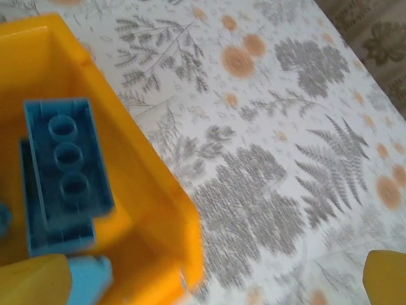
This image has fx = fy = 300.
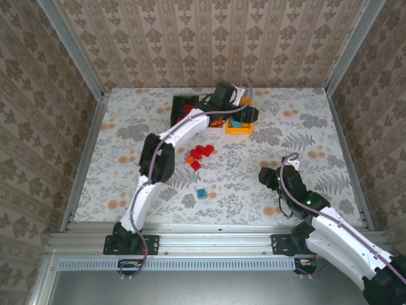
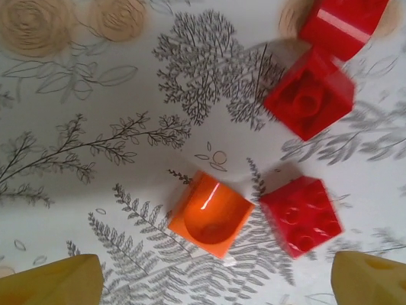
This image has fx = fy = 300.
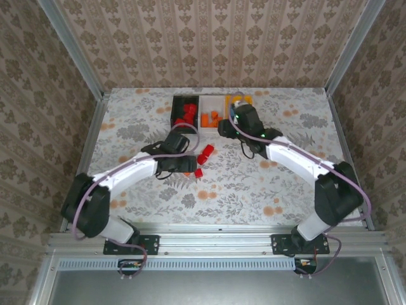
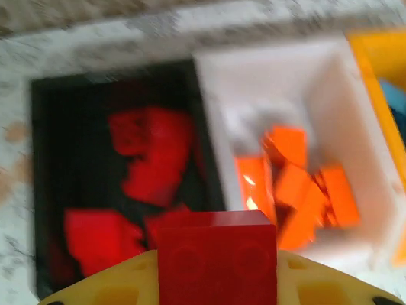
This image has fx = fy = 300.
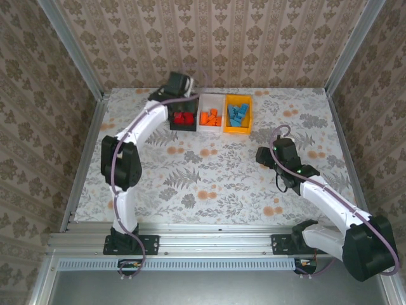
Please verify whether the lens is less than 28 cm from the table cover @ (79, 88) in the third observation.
Yes
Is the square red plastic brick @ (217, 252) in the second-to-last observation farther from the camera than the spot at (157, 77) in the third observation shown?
No
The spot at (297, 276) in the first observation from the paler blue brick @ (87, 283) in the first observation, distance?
About 18.1 cm
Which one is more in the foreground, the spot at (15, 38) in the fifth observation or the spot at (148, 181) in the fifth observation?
The spot at (148, 181) in the fifth observation
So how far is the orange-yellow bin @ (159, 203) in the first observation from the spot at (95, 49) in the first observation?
About 16.6 cm
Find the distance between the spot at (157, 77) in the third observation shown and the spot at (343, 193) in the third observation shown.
About 12.4 cm
